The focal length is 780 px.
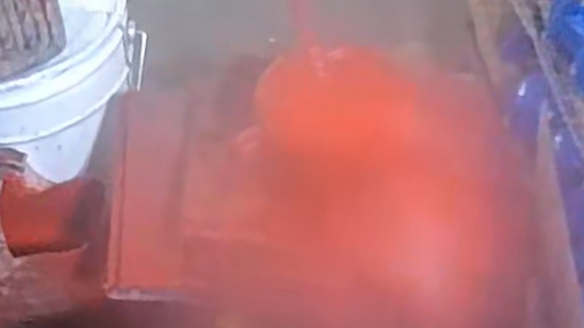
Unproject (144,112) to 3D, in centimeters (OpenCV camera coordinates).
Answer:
(-16.0, -5.5, 82.9)

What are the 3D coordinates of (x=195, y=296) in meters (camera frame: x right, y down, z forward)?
(-0.093, 0.125, 0.749)

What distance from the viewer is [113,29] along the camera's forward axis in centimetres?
85.9

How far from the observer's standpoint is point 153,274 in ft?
2.444

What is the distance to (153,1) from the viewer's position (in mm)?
1365

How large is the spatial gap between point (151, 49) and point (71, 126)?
430mm

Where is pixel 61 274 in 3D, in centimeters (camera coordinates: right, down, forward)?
(-26.6, 12.8, 88.6)

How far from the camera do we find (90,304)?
2.986 feet

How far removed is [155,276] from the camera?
2.444ft

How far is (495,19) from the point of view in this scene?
1134 mm

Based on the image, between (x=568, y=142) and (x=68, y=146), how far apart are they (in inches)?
22.51

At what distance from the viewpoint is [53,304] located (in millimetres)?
906

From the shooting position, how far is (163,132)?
2.695ft

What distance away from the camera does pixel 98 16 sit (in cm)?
84.9
